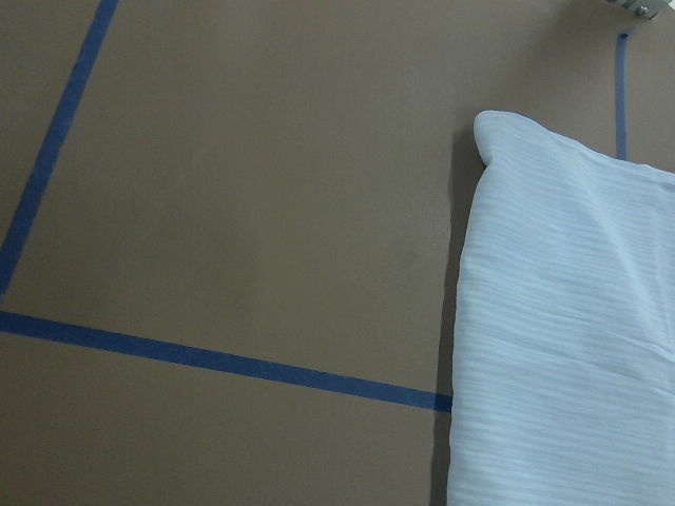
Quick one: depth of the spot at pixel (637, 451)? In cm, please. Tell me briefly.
The scene depth at the spot at pixel (637, 451) is 32cm.
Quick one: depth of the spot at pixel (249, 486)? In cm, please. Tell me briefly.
The scene depth at the spot at pixel (249, 486) is 25cm.
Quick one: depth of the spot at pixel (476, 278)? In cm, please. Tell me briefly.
The scene depth at the spot at pixel (476, 278) is 32cm.
